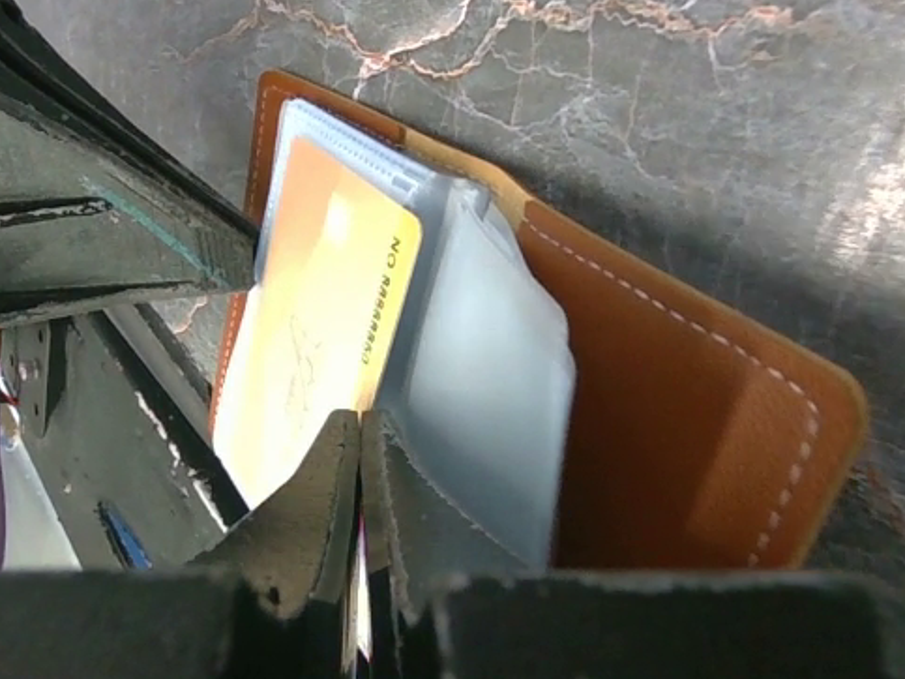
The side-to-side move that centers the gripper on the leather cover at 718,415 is 4.7cm right.
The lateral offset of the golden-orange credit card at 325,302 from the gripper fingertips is 0.8cm left.
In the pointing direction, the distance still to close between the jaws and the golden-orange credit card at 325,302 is 2.6cm.
